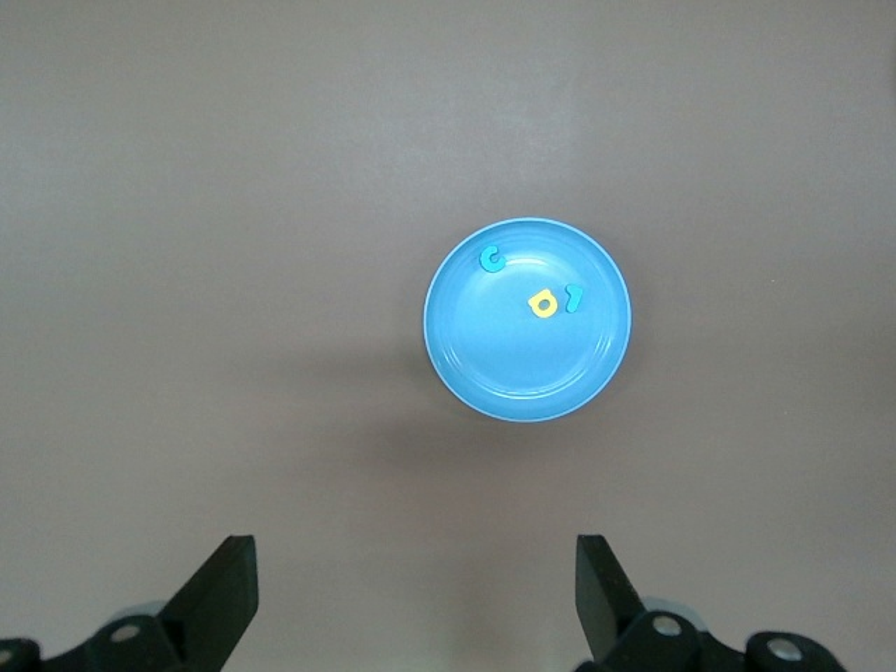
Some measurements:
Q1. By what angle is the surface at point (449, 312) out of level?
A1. 23 deg

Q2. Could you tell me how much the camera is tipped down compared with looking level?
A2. 79 deg

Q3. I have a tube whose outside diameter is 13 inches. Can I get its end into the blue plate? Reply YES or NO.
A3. NO

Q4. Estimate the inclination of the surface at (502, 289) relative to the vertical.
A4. 89 deg

